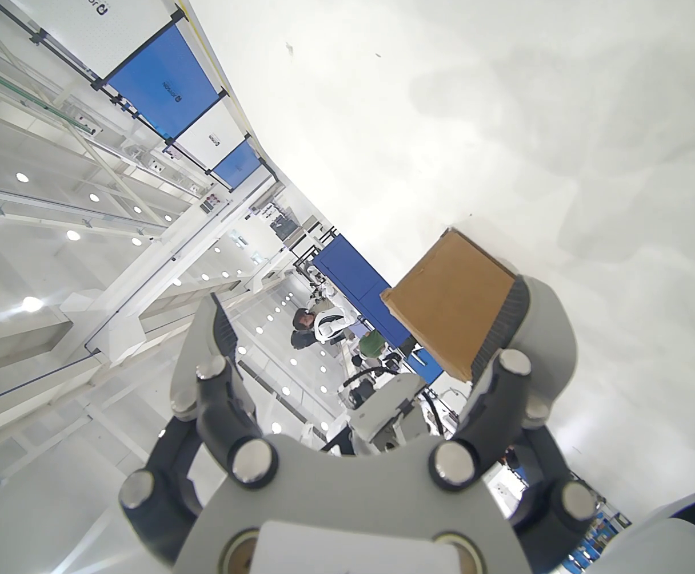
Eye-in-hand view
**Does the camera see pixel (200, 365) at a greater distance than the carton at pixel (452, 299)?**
nope

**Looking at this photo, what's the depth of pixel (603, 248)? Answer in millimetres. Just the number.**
124

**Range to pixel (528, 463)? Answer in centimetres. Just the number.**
7.8

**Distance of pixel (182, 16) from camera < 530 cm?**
yep

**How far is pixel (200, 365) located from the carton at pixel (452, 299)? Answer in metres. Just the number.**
0.172

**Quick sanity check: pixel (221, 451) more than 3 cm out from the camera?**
yep

